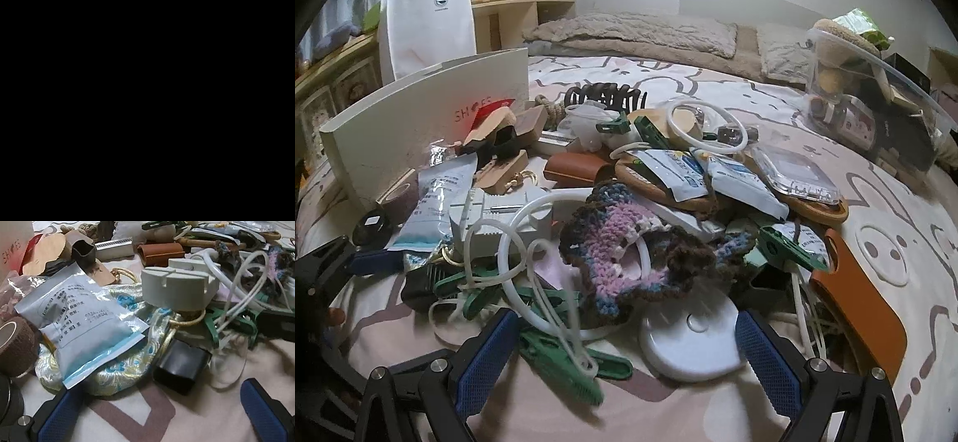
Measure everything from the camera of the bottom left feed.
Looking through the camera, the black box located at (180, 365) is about 9.2 cm away.
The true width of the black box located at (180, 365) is 2.1 cm.
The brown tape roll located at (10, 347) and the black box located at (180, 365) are 10.9 cm apart.
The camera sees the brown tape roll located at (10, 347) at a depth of 9.3 cm.
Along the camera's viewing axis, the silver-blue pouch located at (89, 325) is 11.5 cm out.
